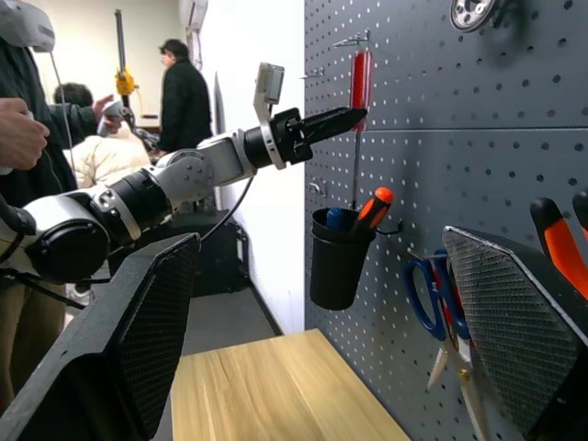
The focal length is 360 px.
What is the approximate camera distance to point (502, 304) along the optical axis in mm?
78

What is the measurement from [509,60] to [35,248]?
415 millimetres

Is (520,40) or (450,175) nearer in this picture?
(520,40)

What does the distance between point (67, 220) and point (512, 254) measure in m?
0.332

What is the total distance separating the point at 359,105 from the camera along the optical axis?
1.253 feet

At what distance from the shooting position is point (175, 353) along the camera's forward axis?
0.080 m

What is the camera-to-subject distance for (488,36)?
298mm

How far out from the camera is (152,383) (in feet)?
0.226

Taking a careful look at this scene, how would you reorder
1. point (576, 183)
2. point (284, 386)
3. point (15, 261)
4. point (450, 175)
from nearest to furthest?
point (576, 183) < point (15, 261) < point (450, 175) < point (284, 386)

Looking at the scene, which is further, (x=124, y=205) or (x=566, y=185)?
(x=124, y=205)

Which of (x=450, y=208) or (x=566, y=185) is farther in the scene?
(x=450, y=208)

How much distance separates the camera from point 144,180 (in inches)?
14.35

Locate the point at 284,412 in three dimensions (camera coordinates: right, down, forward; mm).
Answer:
(-6, 278, 516)

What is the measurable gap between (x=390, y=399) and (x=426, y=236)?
272 millimetres

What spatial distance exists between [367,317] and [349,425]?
155 millimetres

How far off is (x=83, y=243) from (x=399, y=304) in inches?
14.64

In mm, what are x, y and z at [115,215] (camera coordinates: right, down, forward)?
(-167, -4, 346)

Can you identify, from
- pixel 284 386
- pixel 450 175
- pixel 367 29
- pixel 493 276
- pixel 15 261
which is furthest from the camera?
pixel 284 386

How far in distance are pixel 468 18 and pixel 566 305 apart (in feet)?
0.977

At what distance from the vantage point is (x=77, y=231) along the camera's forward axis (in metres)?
0.309

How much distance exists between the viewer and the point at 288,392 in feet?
1.814

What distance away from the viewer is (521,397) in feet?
0.236

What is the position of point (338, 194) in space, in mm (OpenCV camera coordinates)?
(83, -42, 602)
